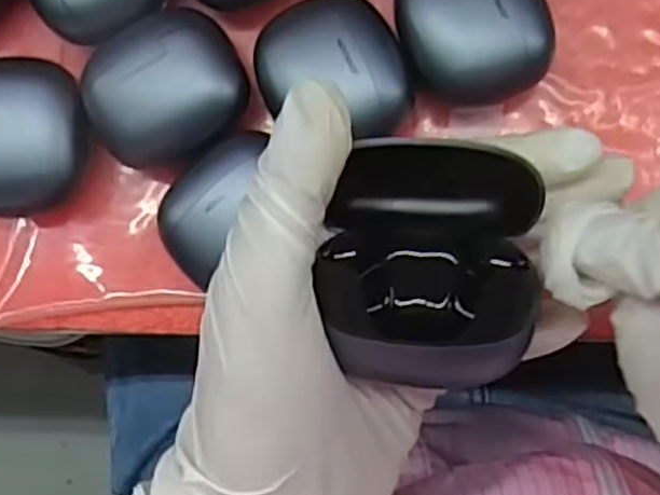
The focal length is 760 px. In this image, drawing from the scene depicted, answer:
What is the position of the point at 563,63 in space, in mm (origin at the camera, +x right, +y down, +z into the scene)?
(86, -68, 278)

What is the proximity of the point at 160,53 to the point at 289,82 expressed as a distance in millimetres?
45

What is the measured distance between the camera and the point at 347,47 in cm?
25.7

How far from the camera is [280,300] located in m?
0.18

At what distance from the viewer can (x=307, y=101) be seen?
177mm

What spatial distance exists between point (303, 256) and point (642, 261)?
0.248 ft

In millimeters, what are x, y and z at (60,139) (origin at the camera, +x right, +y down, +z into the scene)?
(-98, -39, 279)

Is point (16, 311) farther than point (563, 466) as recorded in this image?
Yes

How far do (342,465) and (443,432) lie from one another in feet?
0.52

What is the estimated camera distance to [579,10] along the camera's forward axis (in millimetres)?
279

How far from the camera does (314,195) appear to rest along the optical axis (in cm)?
17.8

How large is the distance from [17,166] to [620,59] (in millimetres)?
222

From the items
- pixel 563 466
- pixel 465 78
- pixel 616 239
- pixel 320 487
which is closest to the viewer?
pixel 616 239

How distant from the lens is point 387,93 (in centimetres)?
25.9

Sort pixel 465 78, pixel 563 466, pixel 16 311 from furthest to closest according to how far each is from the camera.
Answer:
pixel 16 311 → pixel 465 78 → pixel 563 466

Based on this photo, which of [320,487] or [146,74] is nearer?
[320,487]

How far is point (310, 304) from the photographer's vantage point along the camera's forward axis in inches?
7.16

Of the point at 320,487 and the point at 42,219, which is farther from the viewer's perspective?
the point at 42,219

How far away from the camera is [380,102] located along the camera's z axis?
25.8 cm

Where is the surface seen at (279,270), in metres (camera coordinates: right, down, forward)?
(-0.012, 0.005, 0.176)

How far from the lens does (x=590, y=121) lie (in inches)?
10.89

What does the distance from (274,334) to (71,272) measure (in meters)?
0.15

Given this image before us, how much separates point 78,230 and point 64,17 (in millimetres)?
79
